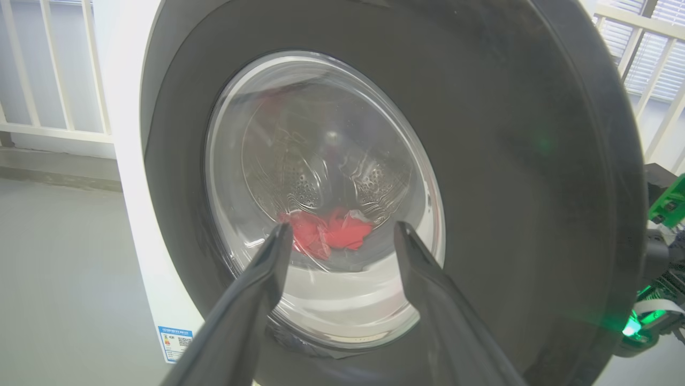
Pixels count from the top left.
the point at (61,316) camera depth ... 62.2 cm.
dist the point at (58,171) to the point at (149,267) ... 125.9 cm.
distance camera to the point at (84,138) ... 117.2 cm.
